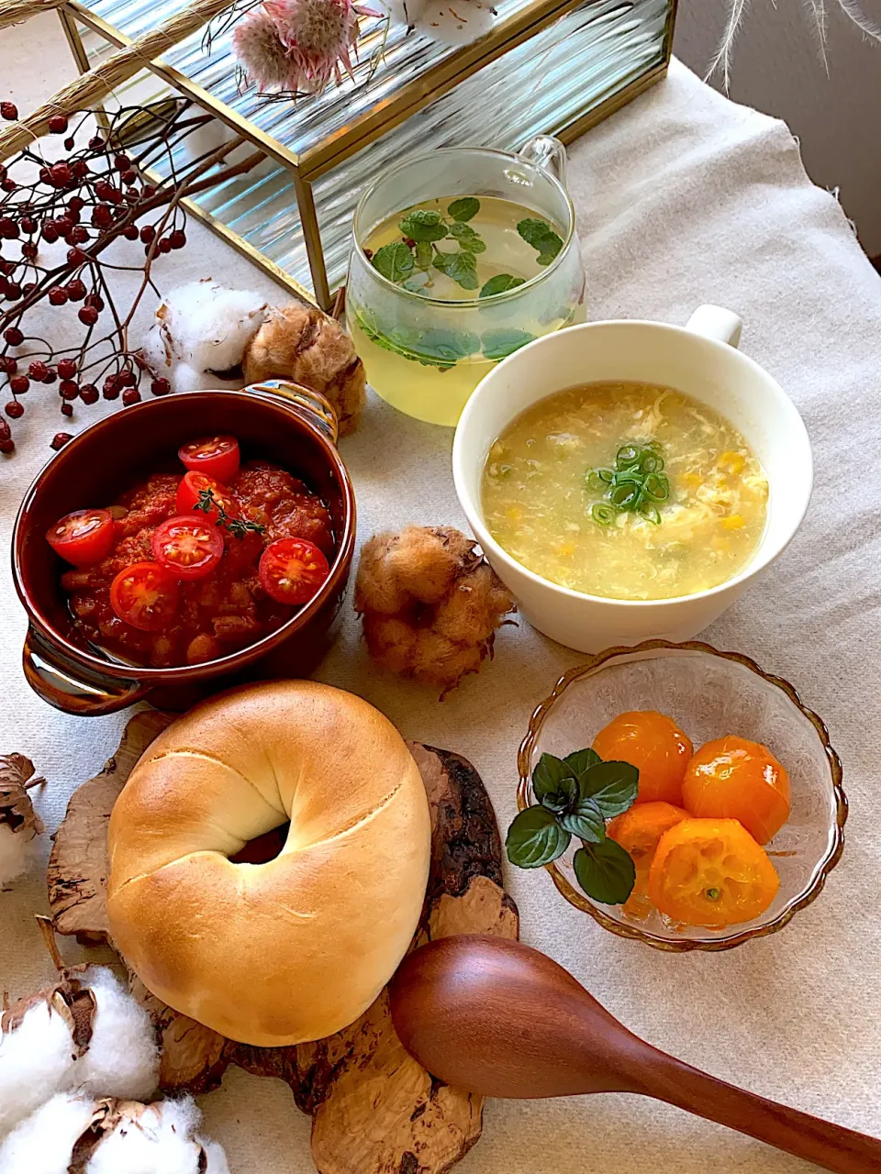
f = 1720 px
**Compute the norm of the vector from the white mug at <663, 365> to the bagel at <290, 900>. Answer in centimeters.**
The segment joining the white mug at <663, 365> and the bagel at <290, 900> has a length of 21.9 cm.

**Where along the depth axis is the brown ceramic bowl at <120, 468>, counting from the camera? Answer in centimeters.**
The estimated depth of the brown ceramic bowl at <120, 468> from the camera is 57.0 cm.

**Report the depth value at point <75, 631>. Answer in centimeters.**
The distance from the camera to point <75, 631> is 54.0 cm.

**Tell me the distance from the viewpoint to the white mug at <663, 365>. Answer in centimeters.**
The estimated depth of the white mug at <663, 365> from the camera is 57.4 cm.

